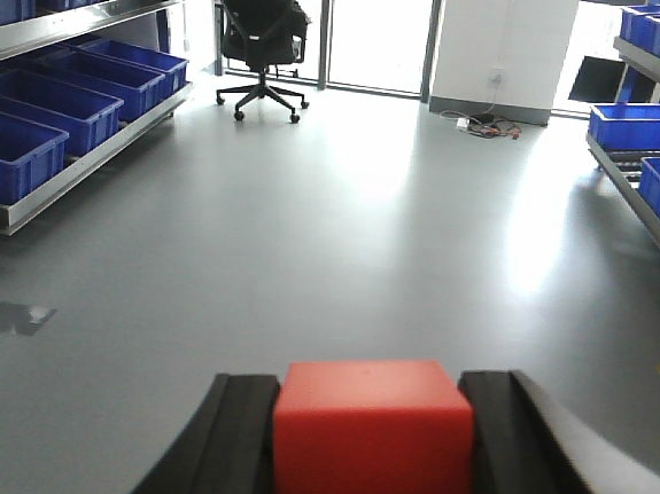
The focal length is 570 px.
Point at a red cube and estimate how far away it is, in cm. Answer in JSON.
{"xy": [373, 441], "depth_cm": 9.2}
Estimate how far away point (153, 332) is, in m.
1.716
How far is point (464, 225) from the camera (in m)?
2.595
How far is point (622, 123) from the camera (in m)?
3.073
